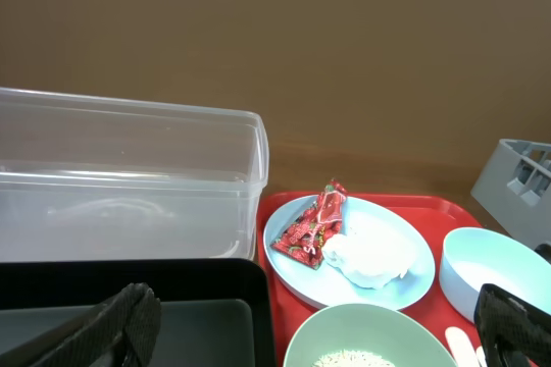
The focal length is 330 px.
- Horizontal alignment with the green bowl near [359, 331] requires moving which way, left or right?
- That's right.
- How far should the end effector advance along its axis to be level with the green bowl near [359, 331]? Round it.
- The green bowl near [359, 331]: 11cm.
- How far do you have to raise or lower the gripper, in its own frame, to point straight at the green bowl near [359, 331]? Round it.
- You'd move 14cm down.
